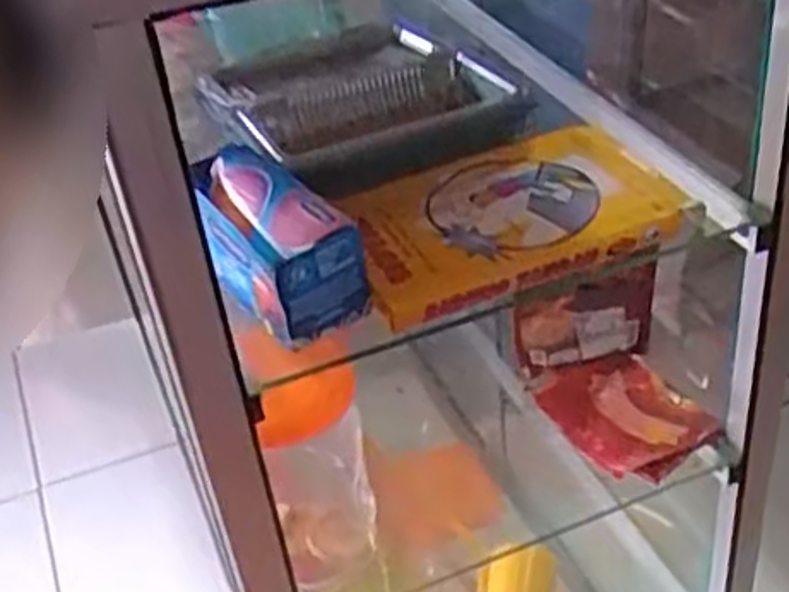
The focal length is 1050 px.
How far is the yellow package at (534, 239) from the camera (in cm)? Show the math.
Opposite edges: (372, 303), (686, 196)
Physical size ≈ 20.5 cm
Size in the image = √((686 − 372)² + (303 − 196)²) = 332 px
Distance = focal length × physical size / size in the image = 1050 × 20.5 / 332 = 64.8 cm
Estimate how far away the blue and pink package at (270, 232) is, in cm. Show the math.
Opposite edges: (229, 144), (314, 339)
Physical size ≈ 12.2 cm
Size in the image = √((314 − 229)² + (339 − 144)²) = 213 px
Distance = focal length × physical size / size in the image = 1050 × 12.2 / 213 = 60.1 cm
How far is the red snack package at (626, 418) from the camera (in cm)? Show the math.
Opposite edges: (544, 372), (670, 472)
Physical size ≈ 12.4 cm
Size in the image = √((670 − 544)² + (472 − 372)²) = 161 px
Distance = focal length × physical size / size in the image = 1050 × 12.4 / 161 = 80.9 cm
